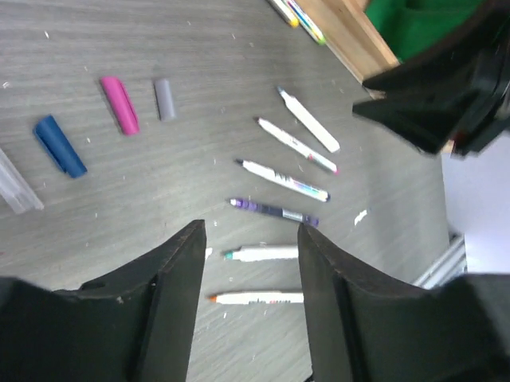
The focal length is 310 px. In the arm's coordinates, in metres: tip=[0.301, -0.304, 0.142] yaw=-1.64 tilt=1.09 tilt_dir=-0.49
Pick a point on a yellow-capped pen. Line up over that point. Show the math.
Yellow-capped pen: pixel (288, 15)
Going straight down, the gripper lands at: (152, 220)
Gap right in the picture ≈ 0.128 m
Gap up in the picture ≈ 0.212 m
Picture right, in the arm's axes = (cos(yaw), sin(yaw)) = (cos(-1.64), sin(-1.64)) = (-0.069, -0.998)
Picture up, in the arm's axes = (-sin(yaw), cos(yaw)) = (0.998, -0.069)
Move = gap right · picture right + gap up · picture up = 0.128 · (-0.069, -0.998) + 0.212 · (0.998, -0.069) = (0.203, -0.142) m
New position = tip + move = (0.301, -0.304) + (0.203, -0.142) = (0.504, -0.446) m
Distance to move = √(0.203² + (-0.142)²) = 0.248 m
Lined up before the move (within 0.02 m)? 0.248 ≥ 0.02, so no
